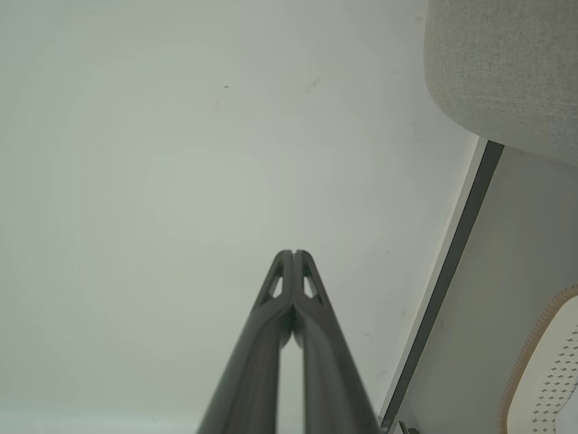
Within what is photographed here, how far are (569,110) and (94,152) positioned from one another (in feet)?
2.397

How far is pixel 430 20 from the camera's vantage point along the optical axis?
1.088ft

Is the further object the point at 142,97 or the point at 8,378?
the point at 8,378

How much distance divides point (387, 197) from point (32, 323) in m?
0.987

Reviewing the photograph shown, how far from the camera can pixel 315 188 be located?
0.660 meters

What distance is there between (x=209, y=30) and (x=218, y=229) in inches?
15.42

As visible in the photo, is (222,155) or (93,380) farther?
(93,380)

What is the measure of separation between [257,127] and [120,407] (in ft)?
3.227

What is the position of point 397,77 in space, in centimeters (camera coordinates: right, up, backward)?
(20.9, 27.1, -58.3)

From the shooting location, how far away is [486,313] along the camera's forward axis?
2.110ft

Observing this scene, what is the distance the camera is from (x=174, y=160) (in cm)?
63.0

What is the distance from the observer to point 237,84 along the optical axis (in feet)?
1.905

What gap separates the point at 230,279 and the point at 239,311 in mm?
106

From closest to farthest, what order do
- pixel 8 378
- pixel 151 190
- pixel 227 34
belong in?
pixel 227 34 → pixel 151 190 → pixel 8 378

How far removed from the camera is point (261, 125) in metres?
0.609

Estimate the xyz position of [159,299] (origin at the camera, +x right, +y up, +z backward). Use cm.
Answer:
(-34.1, -21.5, -75.8)

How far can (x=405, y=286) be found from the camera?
0.765 metres

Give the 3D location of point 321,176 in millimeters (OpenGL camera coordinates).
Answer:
(69, 87, -651)

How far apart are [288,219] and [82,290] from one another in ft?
1.829

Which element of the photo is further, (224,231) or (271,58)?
(224,231)

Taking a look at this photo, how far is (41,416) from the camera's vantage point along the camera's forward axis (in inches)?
36.04

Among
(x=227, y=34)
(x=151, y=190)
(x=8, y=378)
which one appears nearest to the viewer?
(x=227, y=34)

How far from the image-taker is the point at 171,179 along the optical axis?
645 mm
